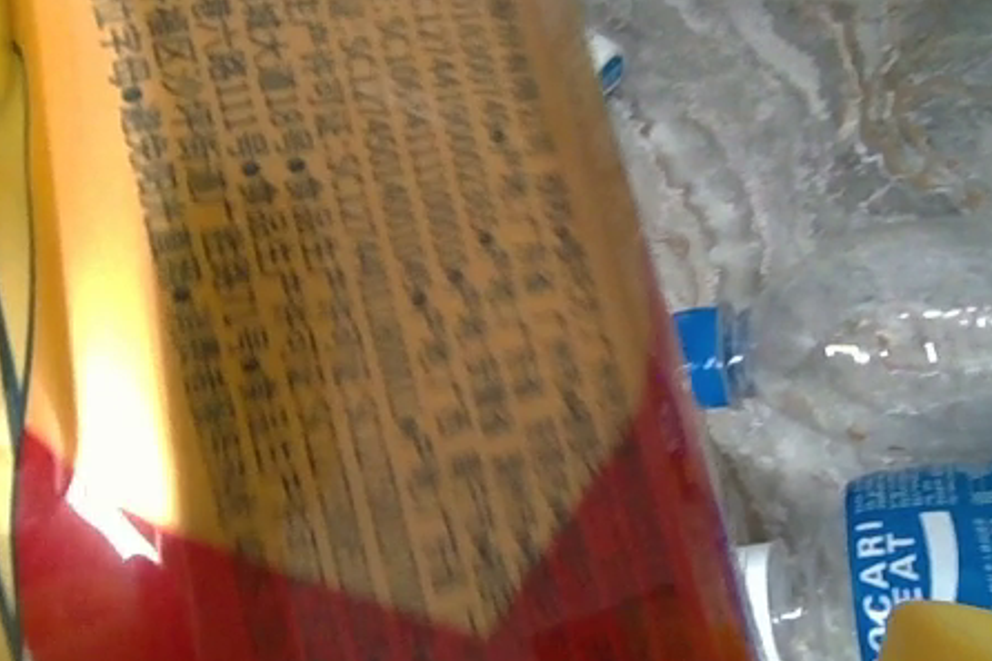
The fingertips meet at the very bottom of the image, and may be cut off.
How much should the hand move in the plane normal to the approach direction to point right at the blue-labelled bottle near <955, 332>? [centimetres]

right by 15.1 cm / down by 4.1 cm

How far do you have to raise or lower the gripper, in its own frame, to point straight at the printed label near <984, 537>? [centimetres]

down by 5.0 cm

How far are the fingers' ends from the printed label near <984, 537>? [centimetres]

14.9 cm

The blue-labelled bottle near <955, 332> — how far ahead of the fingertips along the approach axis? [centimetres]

16.1 cm

